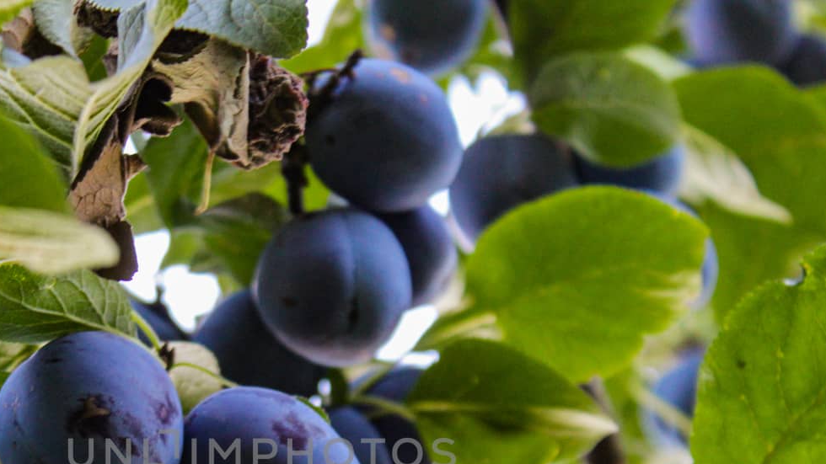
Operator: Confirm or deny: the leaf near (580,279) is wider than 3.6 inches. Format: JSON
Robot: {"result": false}
